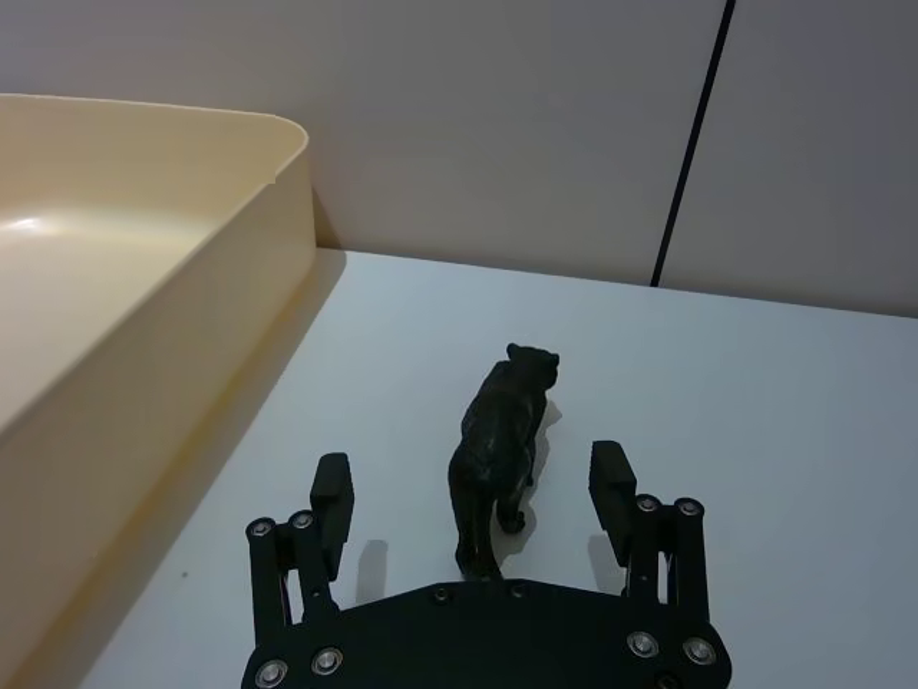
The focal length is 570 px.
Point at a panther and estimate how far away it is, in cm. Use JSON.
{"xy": [495, 432], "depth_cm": 18.0}
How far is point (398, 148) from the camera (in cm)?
32.3
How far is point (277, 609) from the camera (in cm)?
13.2
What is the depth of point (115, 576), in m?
0.190
